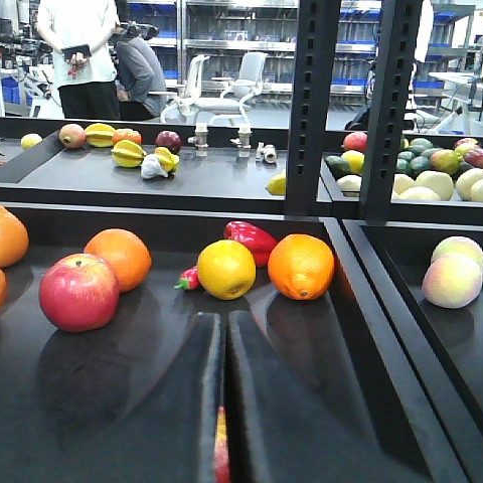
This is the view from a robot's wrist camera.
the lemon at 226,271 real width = 0.081 meters
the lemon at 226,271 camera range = 0.675 meters
